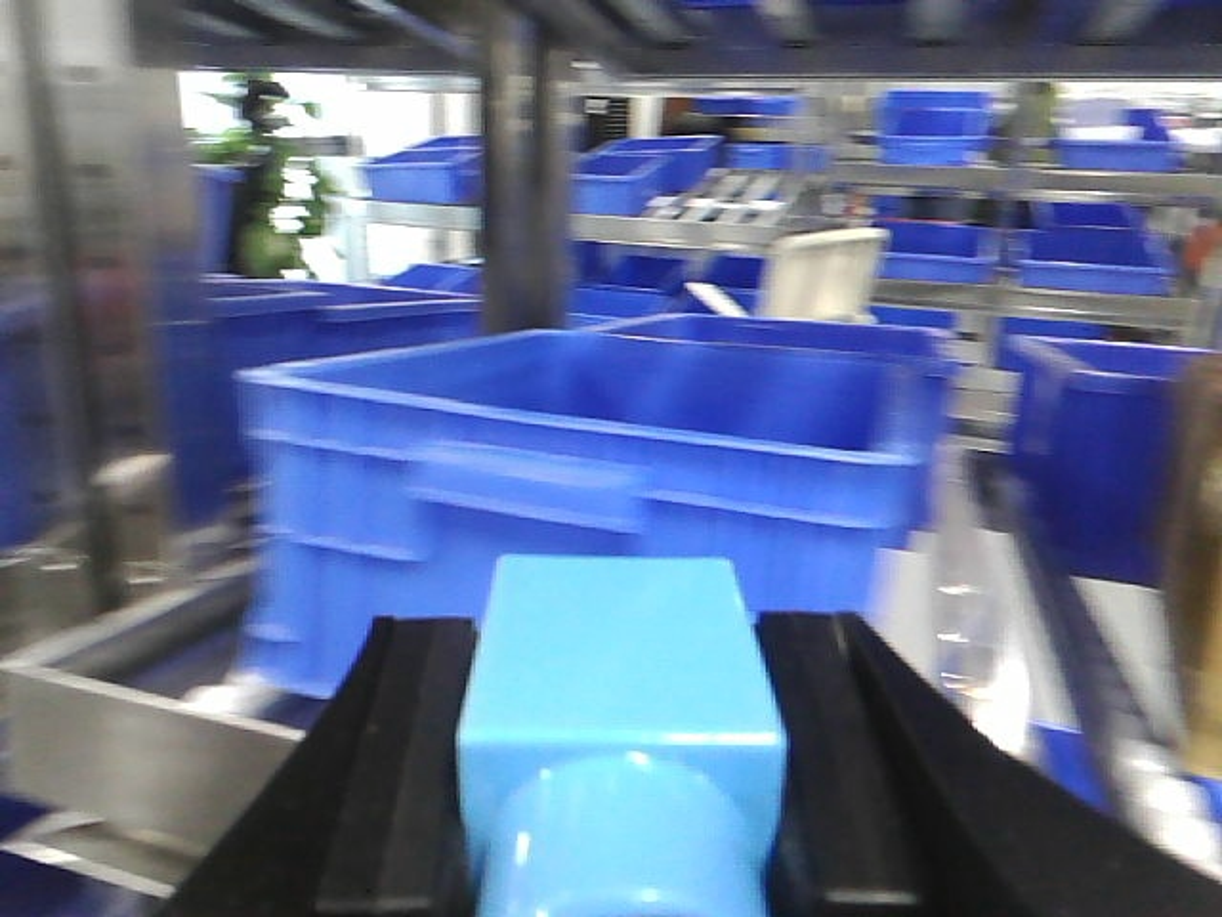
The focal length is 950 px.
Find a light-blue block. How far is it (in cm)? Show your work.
Pixel: (621, 736)
Edge pixels: (459, 736), (783, 736)
Size in pixels = 783 − 459 = 324 px
Physical size ≈ 3.2 cm
Distance from the camera = focal length × physical size / size in pixels = 950 × 3.2 / 324 = 9.4 cm
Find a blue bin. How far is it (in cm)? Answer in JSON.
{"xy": [426, 463], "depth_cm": 42.7}
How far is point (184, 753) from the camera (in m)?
0.429
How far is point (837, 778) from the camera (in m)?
0.092
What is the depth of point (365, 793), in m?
0.088
